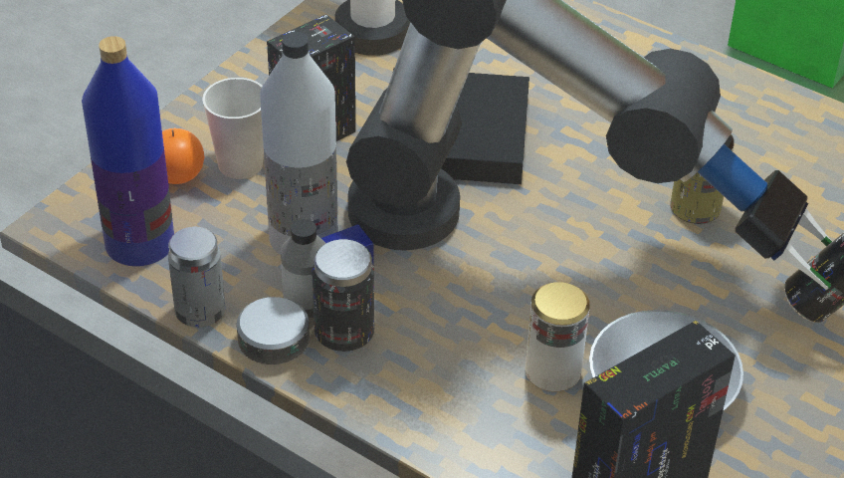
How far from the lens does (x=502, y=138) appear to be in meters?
2.18

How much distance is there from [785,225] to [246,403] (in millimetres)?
1117

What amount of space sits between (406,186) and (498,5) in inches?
11.99

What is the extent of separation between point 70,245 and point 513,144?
58.7cm

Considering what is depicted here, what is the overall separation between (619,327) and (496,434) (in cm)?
21.0

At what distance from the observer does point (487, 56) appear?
2370mm

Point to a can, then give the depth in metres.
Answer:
[556, 337], 1.843 metres

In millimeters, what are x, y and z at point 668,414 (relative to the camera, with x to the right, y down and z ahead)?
(250, 179, 1672)

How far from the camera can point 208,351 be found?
1.95 meters

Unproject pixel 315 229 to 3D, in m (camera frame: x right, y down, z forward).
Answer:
(-0.125, -0.011, 1.923)

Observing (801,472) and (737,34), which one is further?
(737,34)

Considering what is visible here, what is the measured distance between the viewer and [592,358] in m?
1.91

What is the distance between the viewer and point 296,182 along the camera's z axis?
197.1 centimetres

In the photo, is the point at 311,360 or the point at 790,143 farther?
the point at 790,143

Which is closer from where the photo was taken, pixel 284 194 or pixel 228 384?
pixel 284 194

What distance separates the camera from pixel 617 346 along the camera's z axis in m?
1.95

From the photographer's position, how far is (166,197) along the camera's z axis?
2.01 m

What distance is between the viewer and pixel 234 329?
1975 mm
